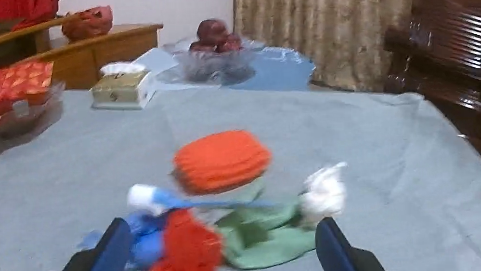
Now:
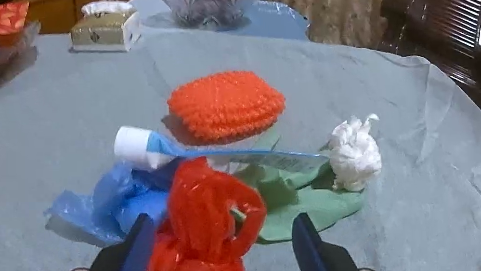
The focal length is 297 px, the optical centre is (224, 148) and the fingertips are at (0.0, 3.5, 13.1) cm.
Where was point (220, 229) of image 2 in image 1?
[193, 257]
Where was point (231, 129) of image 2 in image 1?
[223, 182]
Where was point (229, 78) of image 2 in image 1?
[224, 138]
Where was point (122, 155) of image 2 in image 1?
[134, 205]
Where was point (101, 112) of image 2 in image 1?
[120, 165]
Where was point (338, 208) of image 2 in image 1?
[304, 242]
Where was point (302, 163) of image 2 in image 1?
[275, 208]
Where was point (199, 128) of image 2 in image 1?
[197, 182]
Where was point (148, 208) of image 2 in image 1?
[154, 242]
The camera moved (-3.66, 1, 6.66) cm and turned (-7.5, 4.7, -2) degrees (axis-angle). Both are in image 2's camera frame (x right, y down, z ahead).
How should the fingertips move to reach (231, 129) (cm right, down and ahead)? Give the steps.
Match in image 1: (223, 182)
Lens distortion: small
Corrected for the turn = (223, 182) rotated by (7.5, -4.7, 2) degrees = (198, 143)
Shift in x = 198 - 231 = -33 px
Pixels from centre = 198 - 224 = -26 px
Depth = (focal length * move right - pixels from centre * move ahead) / shift = (297 * (-3.66) - (-26) * 6.66) / (-33) = (-1087.02 - (-173.16)) / (-33) = -913.86 / (-33) = 27.7 cm
Right of the camera = (x - centre x) * depth / focal length = (231 - 224) * 27.7 / 297 = 0.7 cm
Down from the camera = (y - centre y) * depth / focal length = (129 - 148) * 27.7 / 297 = -1.8 cm
Offset = (right, down, depth) - fingertips = (0.7, -1.8, 27.7) - (0.0, 3.5, 13.1) = (0.7, -5.3, 14.6) cm
Between the fingers? no
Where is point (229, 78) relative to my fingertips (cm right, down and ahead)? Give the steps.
Match in image 1: (224, 138)
Lens distortion: small
Corrected for the turn = (224, 138) rotated by (7.5, -4.7, 2) degrees = (200, 98)
Shift in x = 200 - 229 = -29 px
Pixels from centre = 200 - 224 = -24 px
Depth = (focal length * move right - pixels from centre * move ahead) / shift = (297 * (-3.66) - (-24) * 6.66) / (-29) = (-1087.02 - (-159.84)) / (-29) = -927.18 / (-29) = 32.0 cm
Right of the camera = (x - centre x) * depth / focal length = (229 - 224) * 32.0 / 297 = 0.5 cm
Down from the camera = (y - centre y) * depth / focal length = (78 - 148) * 32.0 / 297 = -7.5 cm
Offset = (right, down, depth) - fingertips = (0.5, -7.5, 32.0) - (0.0, 3.5, 13.1) = (0.5, -11.0, 18.9) cm
Between the fingers? no
